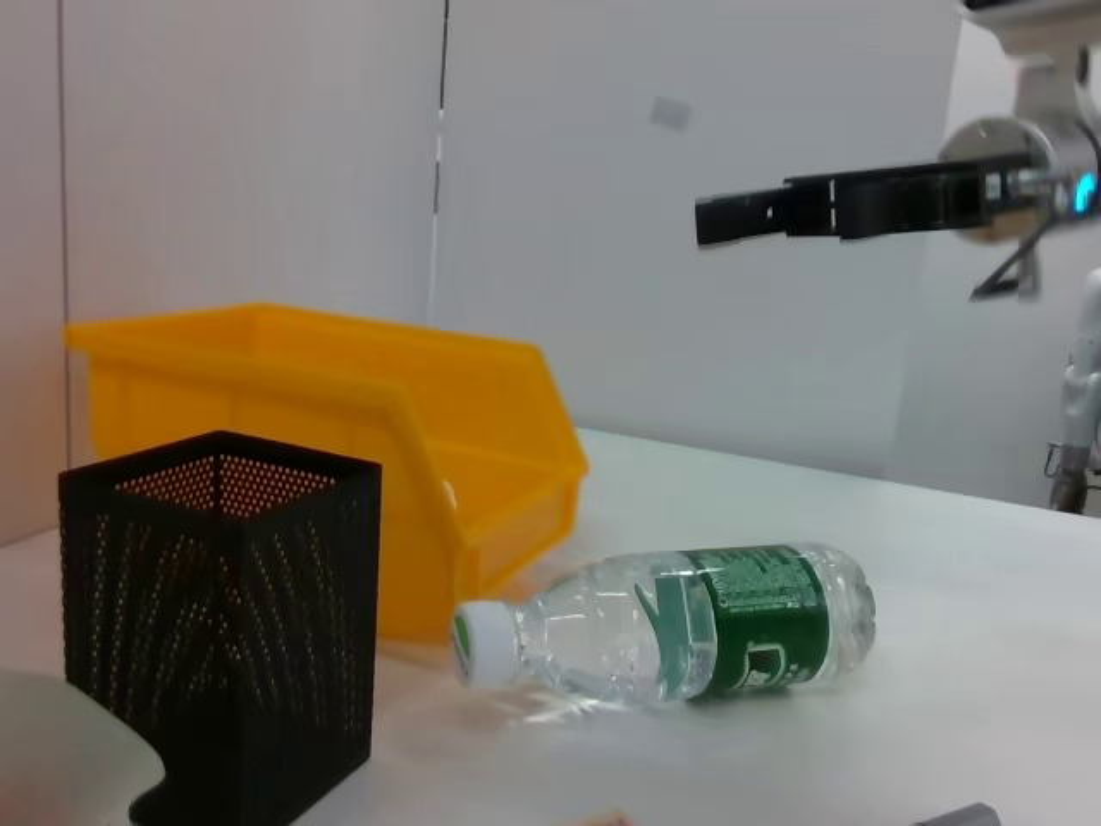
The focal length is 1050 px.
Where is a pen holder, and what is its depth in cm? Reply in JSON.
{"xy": [224, 637], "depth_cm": 30.5}
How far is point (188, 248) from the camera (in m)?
0.639
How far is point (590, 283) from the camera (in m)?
0.883
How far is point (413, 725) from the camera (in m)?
0.408
